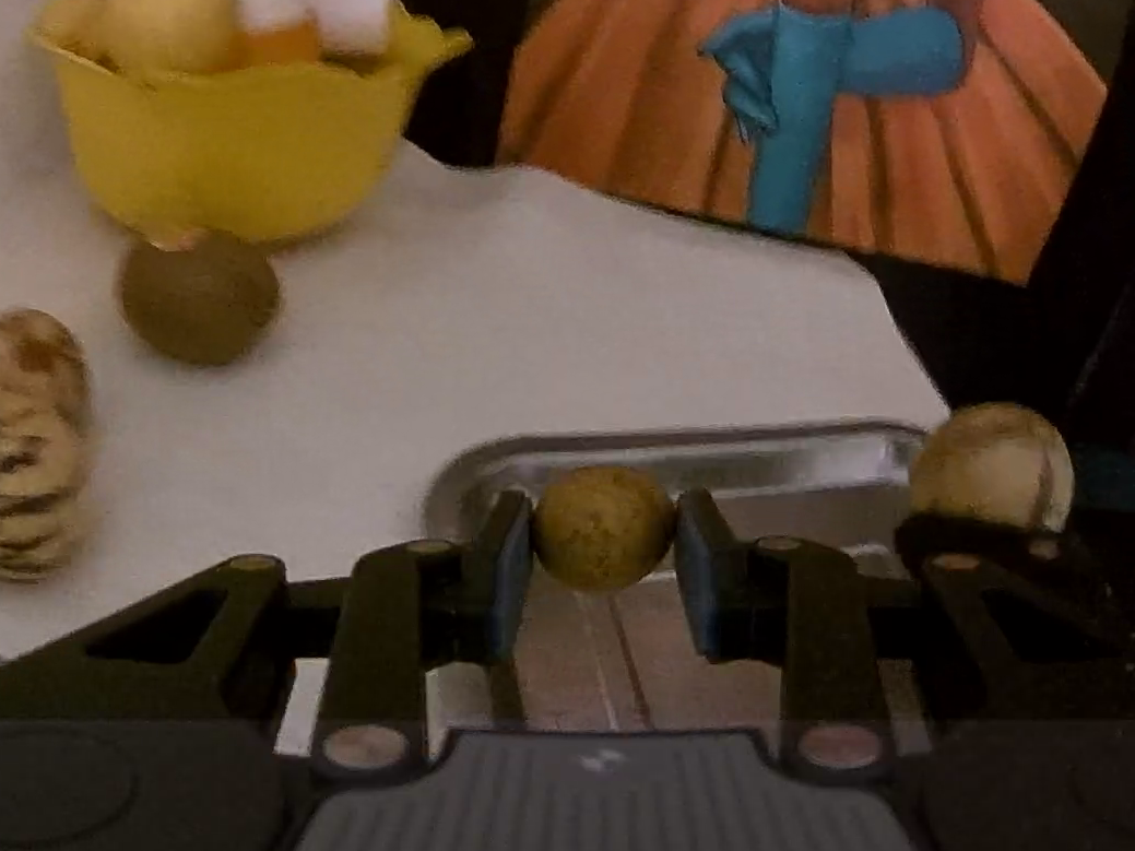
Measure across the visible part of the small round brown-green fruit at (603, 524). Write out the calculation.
Actual size ≈ 2.3 cm
Opposite edges: (603, 467), (603, 590)
Apparent size = 590 - 467 = 123 px
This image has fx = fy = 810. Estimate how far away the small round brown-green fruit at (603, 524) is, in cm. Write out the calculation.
Depth = focal length × actual size / apparent size = 810 × 2.3 / 123 = 15.1 cm
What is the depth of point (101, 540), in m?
0.196
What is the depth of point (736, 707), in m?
0.199
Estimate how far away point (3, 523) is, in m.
0.152
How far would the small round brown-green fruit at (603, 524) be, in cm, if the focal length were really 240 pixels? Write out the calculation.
Depth = focal length × actual size / apparent size = 240 × 2.3 / 123 = 4.5 cm
